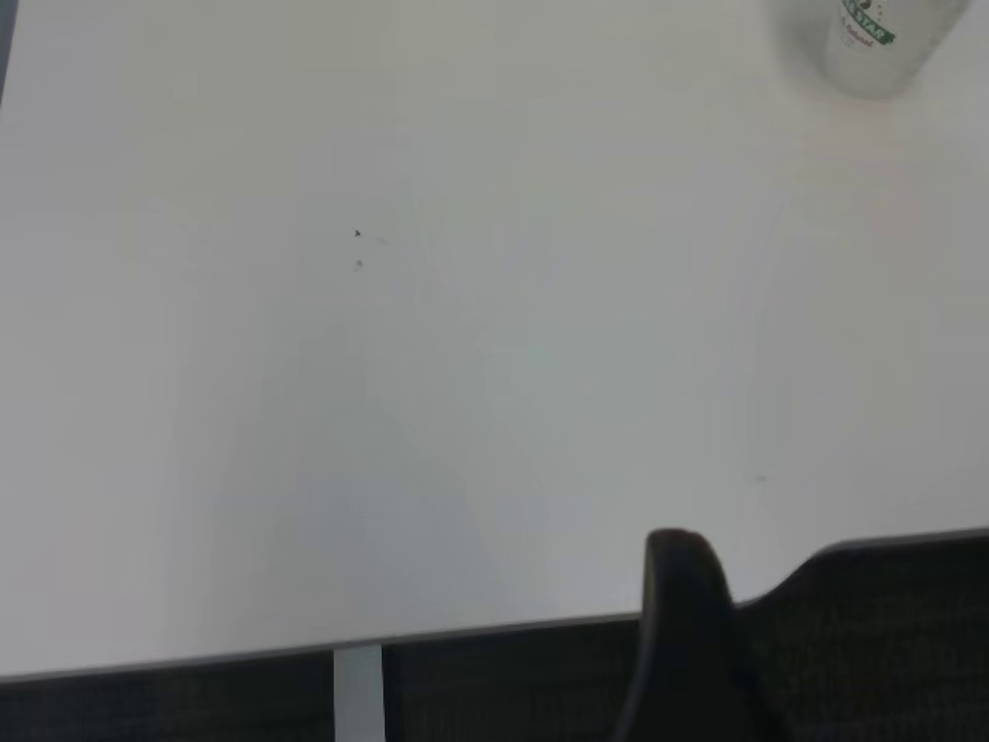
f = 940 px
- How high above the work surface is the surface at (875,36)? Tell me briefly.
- The surface at (875,36) is 6 cm above the work surface.
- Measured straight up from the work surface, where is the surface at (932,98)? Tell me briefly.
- The surface at (932,98) is 0 cm above the work surface.
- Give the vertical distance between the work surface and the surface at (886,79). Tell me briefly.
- The surface at (886,79) is 2 cm above the work surface.
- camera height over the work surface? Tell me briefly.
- The camera is 48 cm above the work surface.
